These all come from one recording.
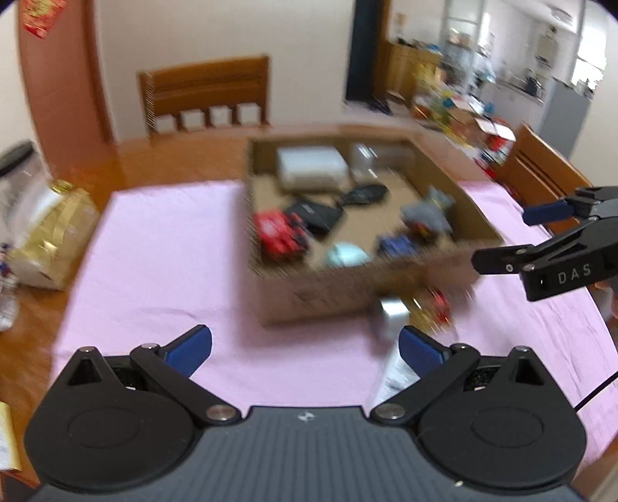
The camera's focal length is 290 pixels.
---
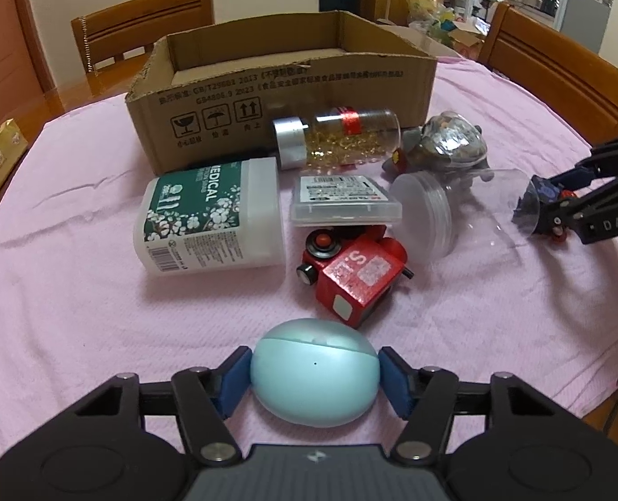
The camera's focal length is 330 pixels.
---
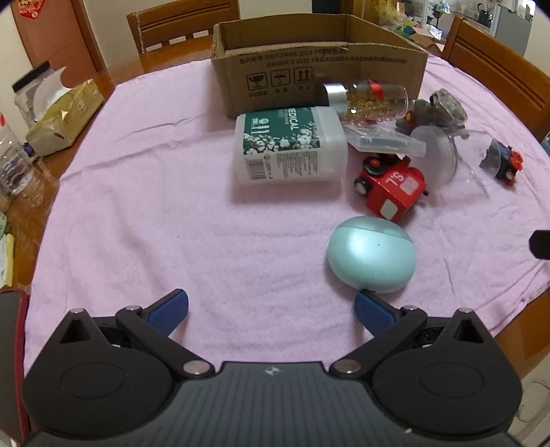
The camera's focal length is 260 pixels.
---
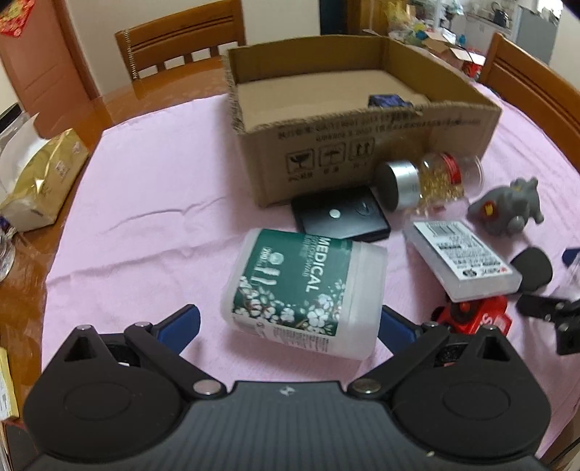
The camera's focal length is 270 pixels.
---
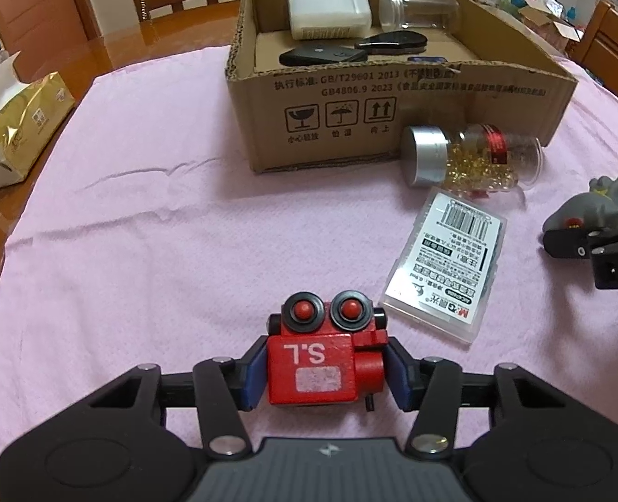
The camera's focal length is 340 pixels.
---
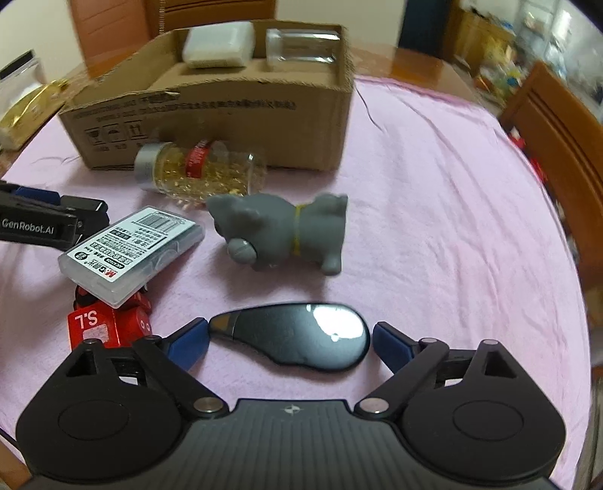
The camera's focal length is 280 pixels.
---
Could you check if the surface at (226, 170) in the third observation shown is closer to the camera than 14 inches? yes
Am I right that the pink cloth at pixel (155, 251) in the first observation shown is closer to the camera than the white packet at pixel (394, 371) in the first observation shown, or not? no
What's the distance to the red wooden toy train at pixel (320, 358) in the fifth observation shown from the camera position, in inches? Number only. 5.1
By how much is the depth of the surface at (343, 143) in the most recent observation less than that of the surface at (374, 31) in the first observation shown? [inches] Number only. 107.3
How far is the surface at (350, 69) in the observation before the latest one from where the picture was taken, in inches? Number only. 6.7
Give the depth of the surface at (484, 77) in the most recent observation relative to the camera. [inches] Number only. 85.7
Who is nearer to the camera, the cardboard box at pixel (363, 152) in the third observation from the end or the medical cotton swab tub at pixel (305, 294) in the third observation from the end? medical cotton swab tub
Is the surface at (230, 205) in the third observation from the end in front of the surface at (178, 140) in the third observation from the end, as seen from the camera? yes
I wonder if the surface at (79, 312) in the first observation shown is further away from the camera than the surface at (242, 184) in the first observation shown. no
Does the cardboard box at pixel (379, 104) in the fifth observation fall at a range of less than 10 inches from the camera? yes
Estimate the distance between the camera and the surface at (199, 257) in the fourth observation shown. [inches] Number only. 7.7
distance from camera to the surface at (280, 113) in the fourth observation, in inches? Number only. 10.8
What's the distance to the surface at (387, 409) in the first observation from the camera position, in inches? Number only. 2.4
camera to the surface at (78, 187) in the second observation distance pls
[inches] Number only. 10.1
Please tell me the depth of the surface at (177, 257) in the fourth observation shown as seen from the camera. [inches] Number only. 7.7
